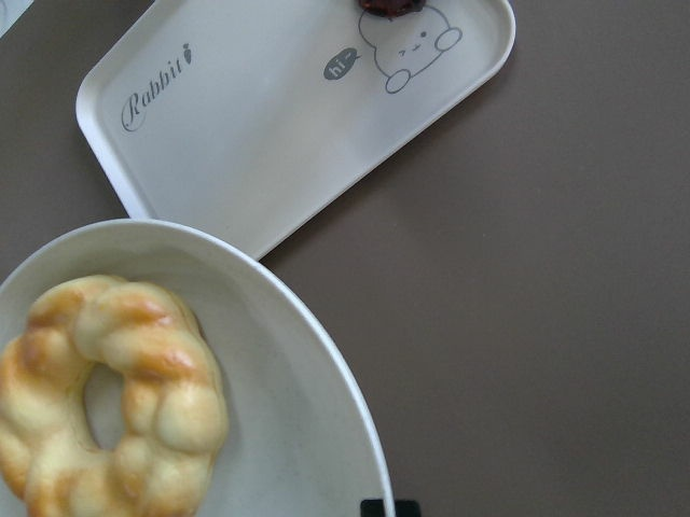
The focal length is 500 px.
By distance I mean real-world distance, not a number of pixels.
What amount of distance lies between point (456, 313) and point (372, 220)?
0.280ft

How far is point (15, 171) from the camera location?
46.3 cm

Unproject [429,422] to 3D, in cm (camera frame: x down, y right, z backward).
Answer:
(10.9, 5.5, -32.8)

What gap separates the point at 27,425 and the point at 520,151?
296 mm

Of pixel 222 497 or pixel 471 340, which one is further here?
pixel 471 340

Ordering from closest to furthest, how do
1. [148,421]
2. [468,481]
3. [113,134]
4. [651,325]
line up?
[148,421] < [651,325] < [468,481] < [113,134]

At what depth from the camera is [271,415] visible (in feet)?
0.602

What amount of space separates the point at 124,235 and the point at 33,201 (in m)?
0.344

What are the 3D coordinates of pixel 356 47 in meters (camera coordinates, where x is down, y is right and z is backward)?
(-0.149, 0.007, -0.355)

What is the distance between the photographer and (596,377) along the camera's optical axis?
0.296 metres

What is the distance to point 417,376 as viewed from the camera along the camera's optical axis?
1.090ft

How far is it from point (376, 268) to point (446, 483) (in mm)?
147

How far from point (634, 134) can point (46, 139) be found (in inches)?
18.56

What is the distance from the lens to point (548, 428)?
30.4 centimetres

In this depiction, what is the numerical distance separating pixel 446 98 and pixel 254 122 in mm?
145

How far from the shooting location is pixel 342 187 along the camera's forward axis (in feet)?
1.142

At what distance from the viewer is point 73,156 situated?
1.447 ft

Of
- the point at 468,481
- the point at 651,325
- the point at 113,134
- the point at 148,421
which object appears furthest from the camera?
the point at 113,134

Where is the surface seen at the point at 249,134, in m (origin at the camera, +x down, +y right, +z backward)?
(-0.094, -0.074, -0.382)

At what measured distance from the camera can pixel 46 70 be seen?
17.94 inches

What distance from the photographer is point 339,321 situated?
352mm

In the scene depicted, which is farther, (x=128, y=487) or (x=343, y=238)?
(x=343, y=238)

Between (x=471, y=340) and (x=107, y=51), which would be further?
(x=107, y=51)
